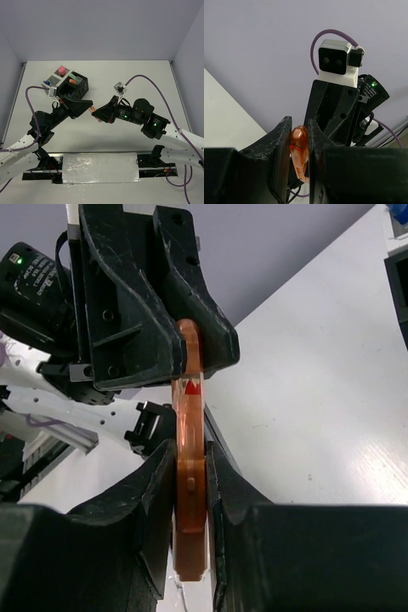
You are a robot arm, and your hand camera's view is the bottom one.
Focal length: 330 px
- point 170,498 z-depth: 0.11 m
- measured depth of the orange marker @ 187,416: 0.13 m
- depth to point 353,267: 0.60 m
